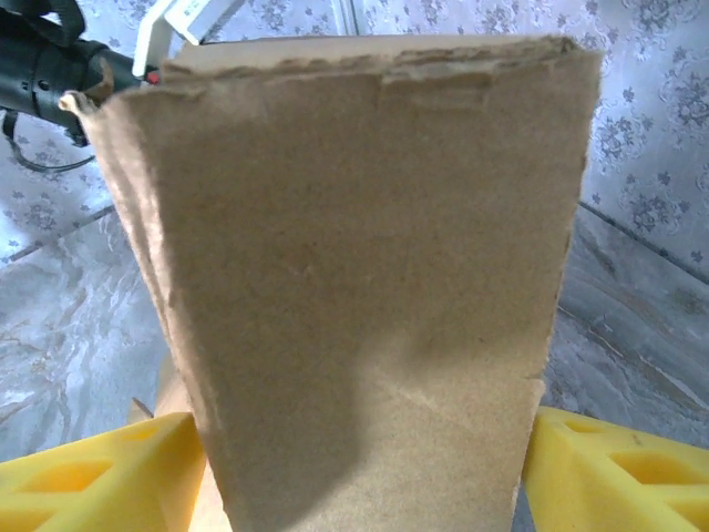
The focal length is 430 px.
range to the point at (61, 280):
60.9 cm
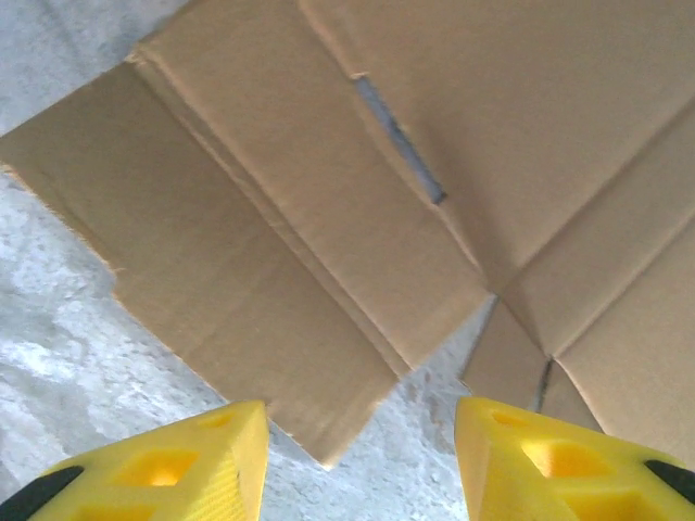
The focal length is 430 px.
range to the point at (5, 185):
12.7 cm
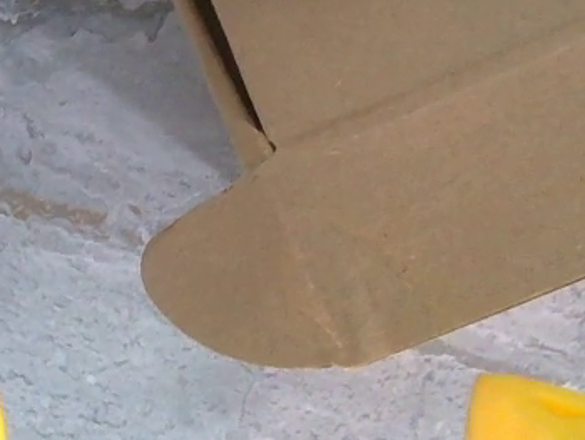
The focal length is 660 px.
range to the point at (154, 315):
22.4 cm
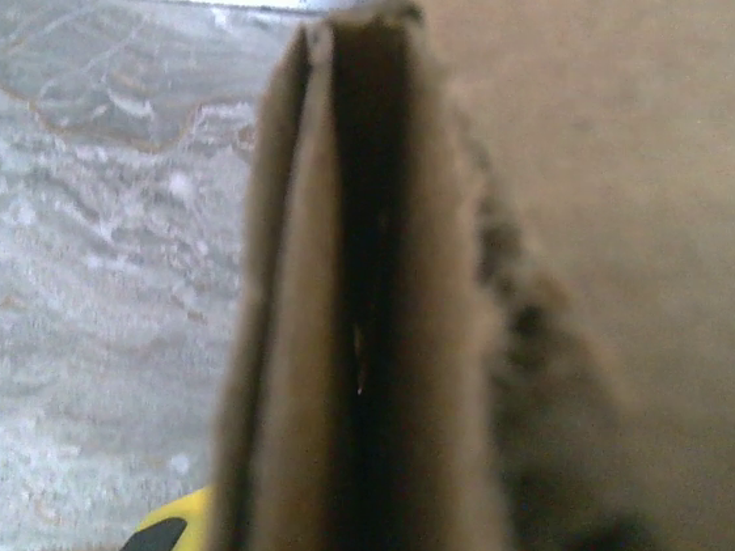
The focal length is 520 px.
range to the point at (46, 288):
28.3 cm
